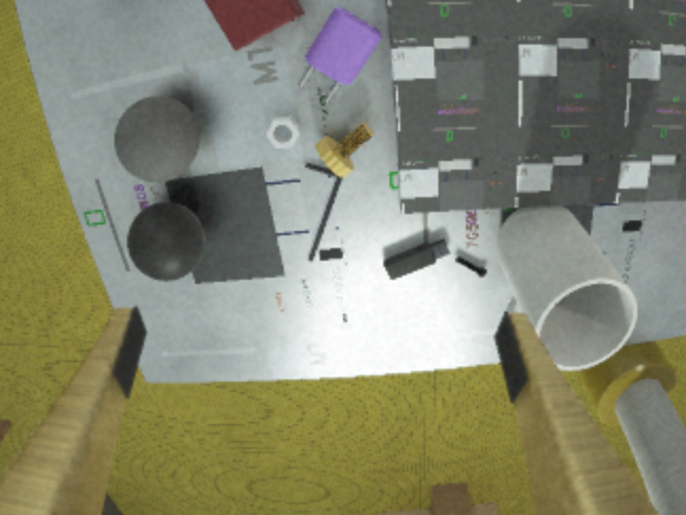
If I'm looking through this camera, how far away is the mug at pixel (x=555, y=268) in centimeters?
27.9 cm
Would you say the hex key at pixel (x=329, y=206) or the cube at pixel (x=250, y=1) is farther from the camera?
the hex key
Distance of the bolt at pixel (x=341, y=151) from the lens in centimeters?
31.5 cm
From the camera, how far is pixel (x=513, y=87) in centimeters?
28.8 cm
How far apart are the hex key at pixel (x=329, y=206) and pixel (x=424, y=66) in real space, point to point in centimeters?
11.9 cm
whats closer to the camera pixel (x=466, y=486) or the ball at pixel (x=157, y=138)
the ball at pixel (x=157, y=138)
